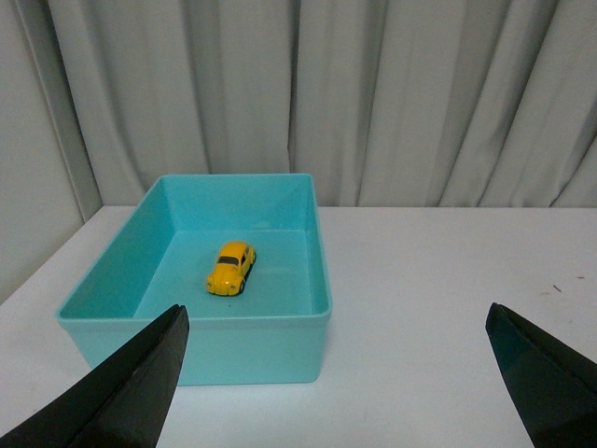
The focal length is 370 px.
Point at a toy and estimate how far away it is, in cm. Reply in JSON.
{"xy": [237, 256], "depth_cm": 48.5}
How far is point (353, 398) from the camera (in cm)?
36.2
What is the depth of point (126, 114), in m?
0.583
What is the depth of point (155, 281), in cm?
50.4
